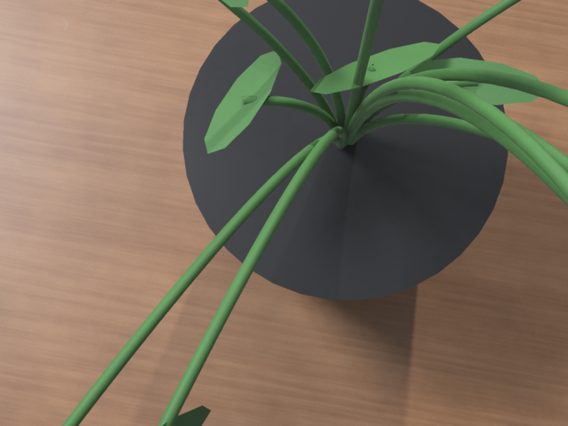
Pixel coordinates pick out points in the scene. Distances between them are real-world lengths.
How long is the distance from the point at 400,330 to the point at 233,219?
29.1 cm

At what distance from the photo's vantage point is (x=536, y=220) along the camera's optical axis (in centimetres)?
67.8

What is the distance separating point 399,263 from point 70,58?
261 mm

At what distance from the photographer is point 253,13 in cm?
55.8

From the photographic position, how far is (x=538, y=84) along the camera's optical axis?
1.032ft

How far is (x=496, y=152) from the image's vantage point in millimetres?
547

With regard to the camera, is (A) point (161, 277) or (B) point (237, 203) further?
(A) point (161, 277)

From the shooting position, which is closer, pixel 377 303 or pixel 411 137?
pixel 411 137

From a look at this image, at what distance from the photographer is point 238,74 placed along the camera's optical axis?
553mm

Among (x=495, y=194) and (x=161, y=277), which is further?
(x=161, y=277)

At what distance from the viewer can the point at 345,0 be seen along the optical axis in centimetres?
55.9

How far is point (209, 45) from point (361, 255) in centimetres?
21.1

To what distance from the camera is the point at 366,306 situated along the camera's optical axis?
2.198 ft

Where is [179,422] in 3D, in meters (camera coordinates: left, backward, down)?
(0.031, -0.350, 0.061)

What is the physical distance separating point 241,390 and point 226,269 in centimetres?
6.8

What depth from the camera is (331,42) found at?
555mm

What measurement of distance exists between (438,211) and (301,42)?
0.332 feet

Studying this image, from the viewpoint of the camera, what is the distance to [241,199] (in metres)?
0.543

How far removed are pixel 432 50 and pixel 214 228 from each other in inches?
5.64

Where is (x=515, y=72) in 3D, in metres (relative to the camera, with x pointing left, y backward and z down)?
(-0.088, -0.453, -0.053)

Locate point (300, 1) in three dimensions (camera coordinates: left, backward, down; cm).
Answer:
(-0.8, -55.9, -9.9)
